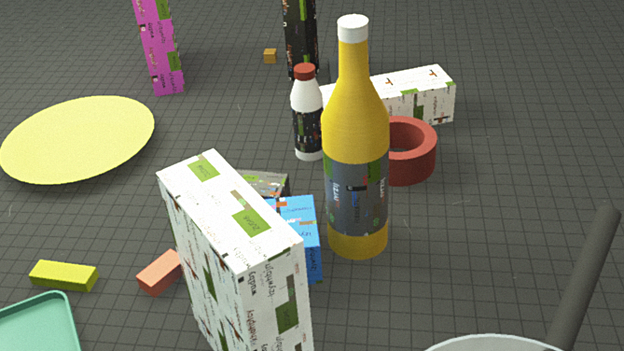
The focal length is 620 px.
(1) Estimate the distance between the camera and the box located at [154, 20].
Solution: 104.2 cm
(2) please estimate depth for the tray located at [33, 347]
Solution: 69.4 cm
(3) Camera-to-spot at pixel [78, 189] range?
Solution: 92.4 cm
